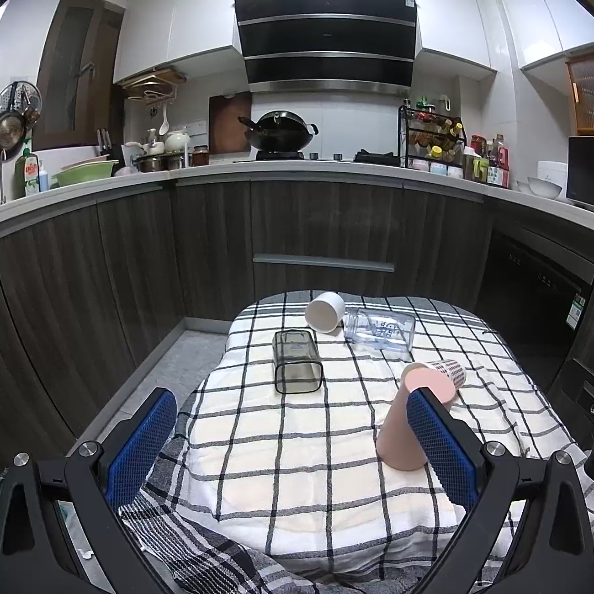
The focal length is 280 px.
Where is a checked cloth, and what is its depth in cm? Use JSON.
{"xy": [265, 491], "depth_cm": 25.5}
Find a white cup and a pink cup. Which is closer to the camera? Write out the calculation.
White cup: pixel (326, 310), depth ≈ 52.5 cm
Pink cup: pixel (400, 450), depth ≈ 26.5 cm
Depths: 26.5 < 52.5
Answer: pink cup
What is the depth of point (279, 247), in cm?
114.9
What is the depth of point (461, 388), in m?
0.390
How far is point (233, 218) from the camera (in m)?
1.118
